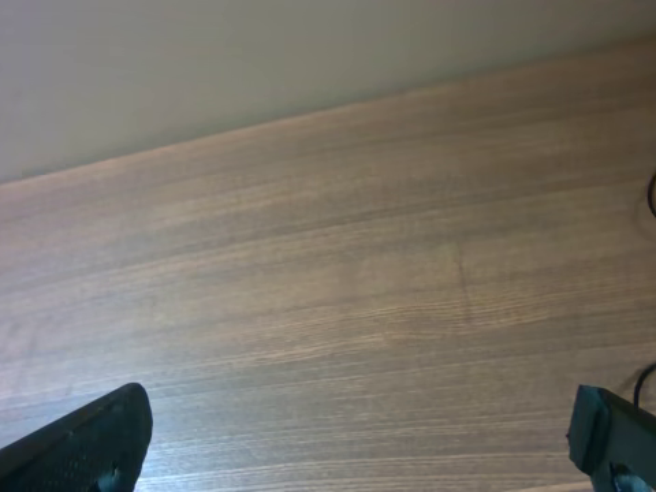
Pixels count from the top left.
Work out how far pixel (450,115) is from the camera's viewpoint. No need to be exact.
roughly 0.55 m
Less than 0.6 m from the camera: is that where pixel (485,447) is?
yes
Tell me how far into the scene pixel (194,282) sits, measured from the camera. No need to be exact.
roughly 0.48 m
